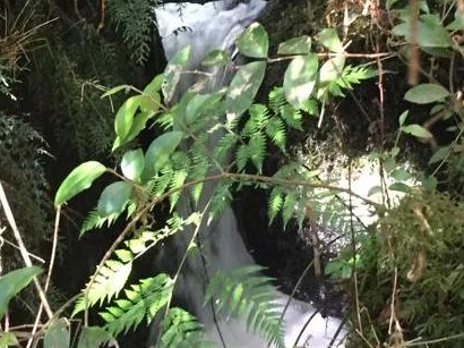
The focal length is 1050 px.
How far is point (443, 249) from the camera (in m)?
1.40
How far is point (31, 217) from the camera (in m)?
1.59
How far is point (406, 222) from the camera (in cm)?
141.8
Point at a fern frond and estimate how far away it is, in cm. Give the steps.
Position in the image: (249, 302)
Edge pixels: (218, 272), (283, 334)
Size in the image = √((283 - 218)² + (334 - 272)²) = 90 px
Physical size ≈ 10.0 cm
Distance from the camera = focal length · physical size / size in the image = 1050 · 10.0 / 90 = 116.7 cm
